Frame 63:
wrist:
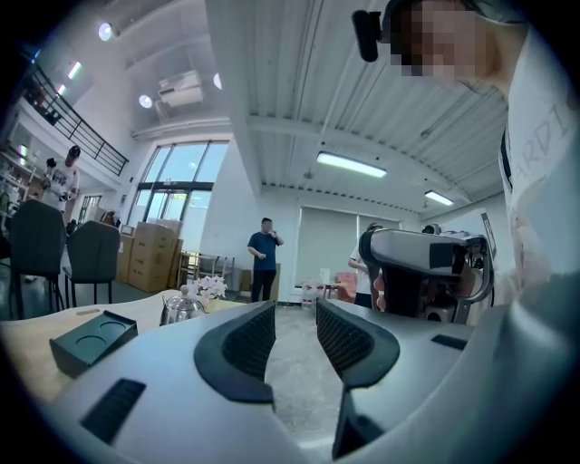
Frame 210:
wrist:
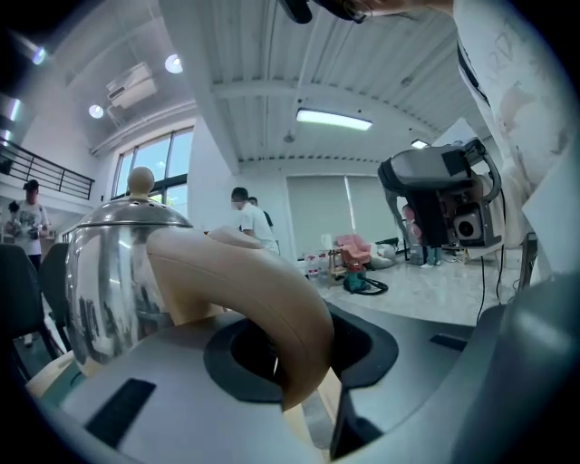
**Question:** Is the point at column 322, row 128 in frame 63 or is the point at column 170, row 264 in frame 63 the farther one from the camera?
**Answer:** the point at column 170, row 264 in frame 63

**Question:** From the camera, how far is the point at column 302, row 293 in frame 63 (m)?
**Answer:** 3.29 meters

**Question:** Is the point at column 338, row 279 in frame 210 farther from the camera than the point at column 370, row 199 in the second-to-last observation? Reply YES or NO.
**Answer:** NO

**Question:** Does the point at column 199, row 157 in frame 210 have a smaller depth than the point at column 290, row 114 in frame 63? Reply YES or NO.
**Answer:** NO

